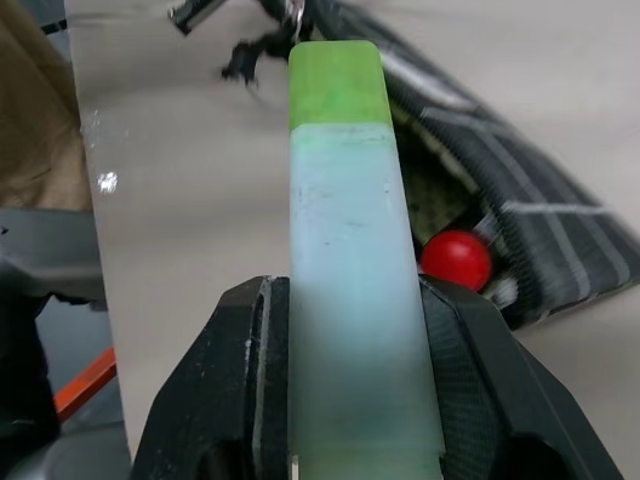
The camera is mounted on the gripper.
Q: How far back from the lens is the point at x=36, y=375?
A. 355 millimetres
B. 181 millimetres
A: A. 355 millimetres
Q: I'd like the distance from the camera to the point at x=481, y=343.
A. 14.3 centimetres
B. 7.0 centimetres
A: B. 7.0 centimetres
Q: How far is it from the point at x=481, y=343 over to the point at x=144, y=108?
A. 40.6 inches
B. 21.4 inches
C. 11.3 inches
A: C. 11.3 inches
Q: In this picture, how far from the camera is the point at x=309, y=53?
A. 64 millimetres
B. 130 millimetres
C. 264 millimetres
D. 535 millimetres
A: B. 130 millimetres
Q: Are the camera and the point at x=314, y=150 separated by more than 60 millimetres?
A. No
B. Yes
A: B. Yes
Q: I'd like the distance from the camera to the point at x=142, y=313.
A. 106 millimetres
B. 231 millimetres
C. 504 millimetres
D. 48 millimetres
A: B. 231 millimetres
